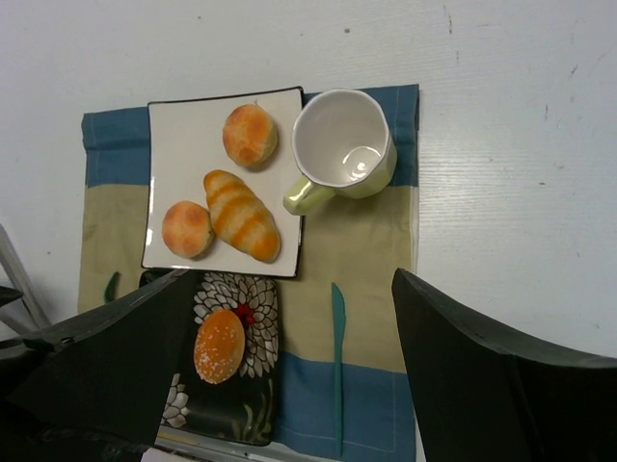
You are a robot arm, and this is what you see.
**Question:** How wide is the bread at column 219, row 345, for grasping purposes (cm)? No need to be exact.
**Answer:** 6

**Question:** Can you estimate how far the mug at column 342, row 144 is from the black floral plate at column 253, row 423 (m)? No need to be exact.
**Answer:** 0.32

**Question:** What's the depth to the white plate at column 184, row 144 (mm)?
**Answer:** 474

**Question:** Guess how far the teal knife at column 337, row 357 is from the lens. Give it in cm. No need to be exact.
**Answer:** 41

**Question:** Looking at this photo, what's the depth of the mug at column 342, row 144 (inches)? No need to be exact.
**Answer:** 15

